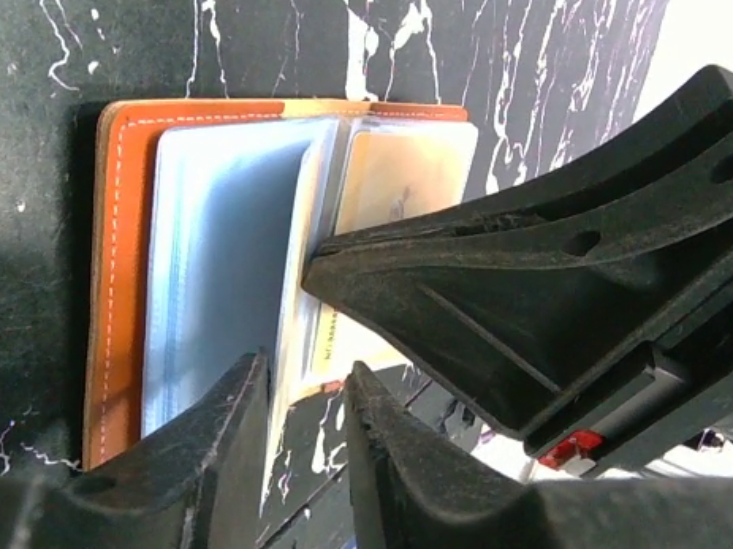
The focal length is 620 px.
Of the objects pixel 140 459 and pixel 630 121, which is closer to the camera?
pixel 140 459

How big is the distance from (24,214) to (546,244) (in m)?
0.116

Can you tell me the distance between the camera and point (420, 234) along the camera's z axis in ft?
0.589

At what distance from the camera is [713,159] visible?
5.48 inches

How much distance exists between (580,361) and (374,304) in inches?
2.27

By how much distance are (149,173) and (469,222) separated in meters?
0.090

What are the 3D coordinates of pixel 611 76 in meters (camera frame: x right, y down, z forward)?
(0.187, -0.152, 0.496)

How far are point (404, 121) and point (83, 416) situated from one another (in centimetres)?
13.3

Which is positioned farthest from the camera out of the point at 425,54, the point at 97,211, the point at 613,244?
the point at 425,54

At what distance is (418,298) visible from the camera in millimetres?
177

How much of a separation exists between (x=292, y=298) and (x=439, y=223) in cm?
4.7

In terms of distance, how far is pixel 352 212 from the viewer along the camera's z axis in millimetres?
194

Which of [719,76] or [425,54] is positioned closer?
[719,76]

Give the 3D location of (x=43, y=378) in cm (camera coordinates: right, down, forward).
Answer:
(-6.8, 2.2, 12.5)

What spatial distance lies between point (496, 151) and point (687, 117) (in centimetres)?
17.0

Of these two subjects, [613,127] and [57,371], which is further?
[613,127]

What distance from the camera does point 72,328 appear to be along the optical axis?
12.7cm

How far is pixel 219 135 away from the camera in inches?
5.30

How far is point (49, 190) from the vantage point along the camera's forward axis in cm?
11.3

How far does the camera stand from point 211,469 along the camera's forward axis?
8.0 cm

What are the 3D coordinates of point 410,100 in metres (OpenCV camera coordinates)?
(0.016, -0.062, 0.226)

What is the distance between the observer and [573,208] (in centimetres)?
16.8

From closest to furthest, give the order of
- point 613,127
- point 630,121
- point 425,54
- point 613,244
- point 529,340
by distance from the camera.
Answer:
point 613,244, point 529,340, point 425,54, point 613,127, point 630,121
